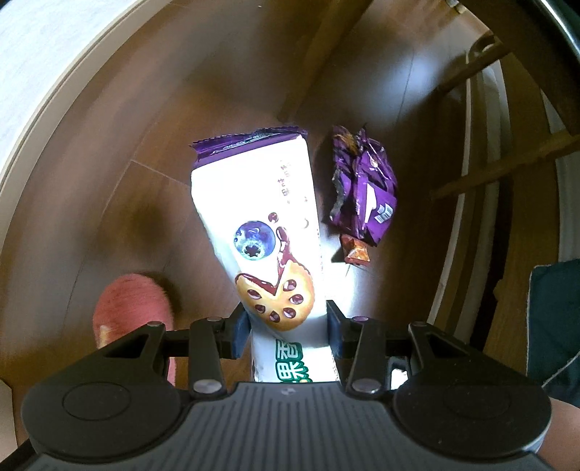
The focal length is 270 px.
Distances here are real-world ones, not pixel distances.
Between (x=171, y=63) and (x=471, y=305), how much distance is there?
78.4cm

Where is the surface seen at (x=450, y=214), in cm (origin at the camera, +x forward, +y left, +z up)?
(55.8, -38.8, 6.0)

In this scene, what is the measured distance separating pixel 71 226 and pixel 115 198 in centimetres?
9.8

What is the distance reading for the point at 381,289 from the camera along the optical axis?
0.494 metres

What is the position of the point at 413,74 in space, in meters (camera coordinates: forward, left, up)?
(0.560, -0.332, 0.439)

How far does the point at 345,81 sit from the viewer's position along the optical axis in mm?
497

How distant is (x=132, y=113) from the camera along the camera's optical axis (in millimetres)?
380

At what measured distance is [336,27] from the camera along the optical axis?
0.248 metres

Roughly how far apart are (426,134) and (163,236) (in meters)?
0.605

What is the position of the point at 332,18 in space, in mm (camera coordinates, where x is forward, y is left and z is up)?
(244, -55, 269)

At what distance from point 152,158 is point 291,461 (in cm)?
45.2

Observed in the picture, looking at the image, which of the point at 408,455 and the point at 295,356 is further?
the point at 295,356

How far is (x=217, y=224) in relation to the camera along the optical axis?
0.311 feet

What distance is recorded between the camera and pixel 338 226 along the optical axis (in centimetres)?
47.0

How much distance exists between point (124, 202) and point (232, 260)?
37.6 cm

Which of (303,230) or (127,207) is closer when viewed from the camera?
(303,230)

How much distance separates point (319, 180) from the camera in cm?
46.8

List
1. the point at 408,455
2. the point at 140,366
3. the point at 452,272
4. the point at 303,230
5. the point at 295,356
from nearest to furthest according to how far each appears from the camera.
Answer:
the point at 408,455, the point at 140,366, the point at 303,230, the point at 295,356, the point at 452,272

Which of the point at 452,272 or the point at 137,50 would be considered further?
the point at 452,272

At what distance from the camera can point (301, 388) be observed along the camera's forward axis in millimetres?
62

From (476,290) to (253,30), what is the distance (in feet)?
2.435

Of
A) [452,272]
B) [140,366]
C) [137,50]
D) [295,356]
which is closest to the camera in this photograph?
[140,366]

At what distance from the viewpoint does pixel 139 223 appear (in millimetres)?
384
